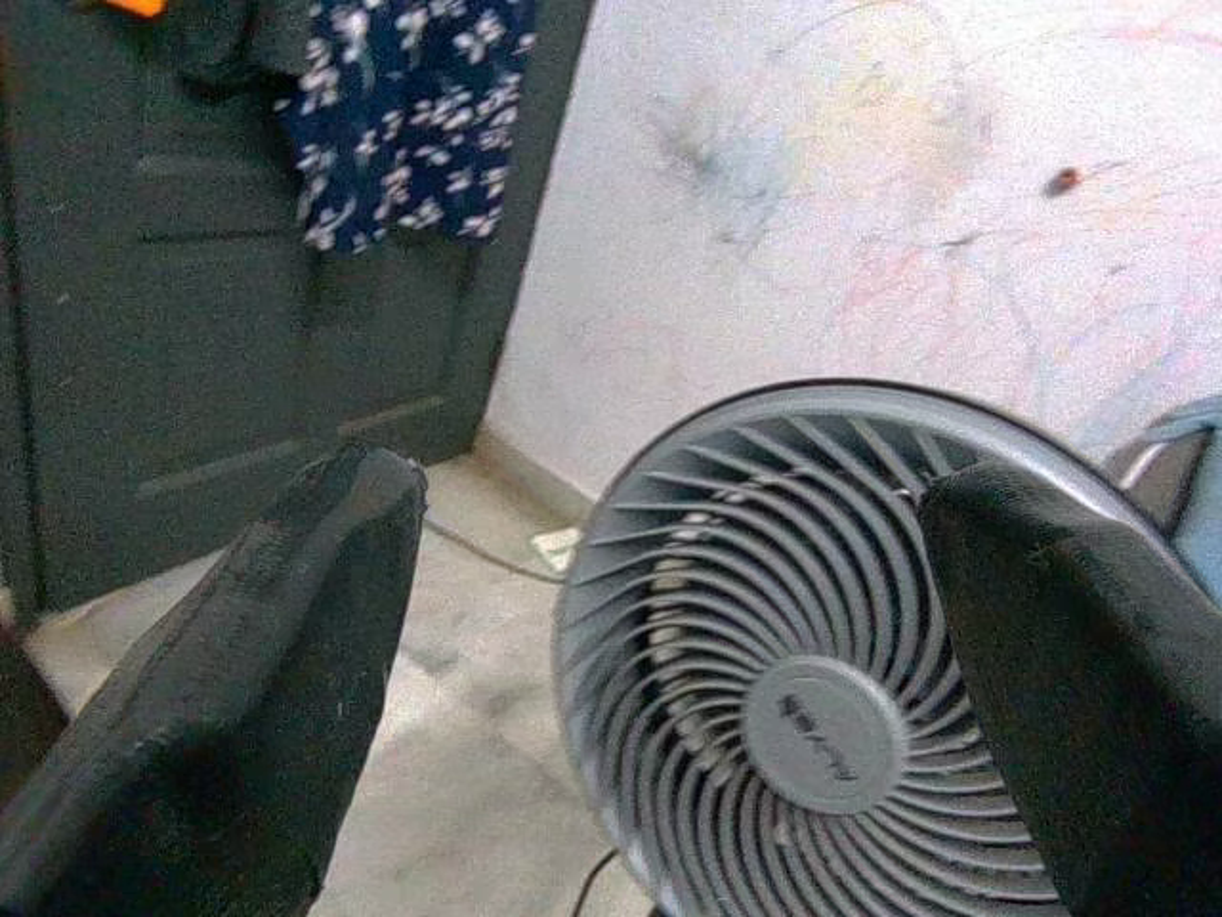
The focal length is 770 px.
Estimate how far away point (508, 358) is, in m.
1.37
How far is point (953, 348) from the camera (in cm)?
101.1
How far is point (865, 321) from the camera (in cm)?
106.1
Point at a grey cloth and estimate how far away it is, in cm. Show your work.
Position in the image: (226, 42)
Edge pixels: (168, 43), (306, 43)
Apparent size = 306 − 168 = 138 px
Actual size ≈ 13.2 cm
Distance from the camera = focal length × actual size / apparent size = 770 × 13.2 / 138 = 73.7 cm
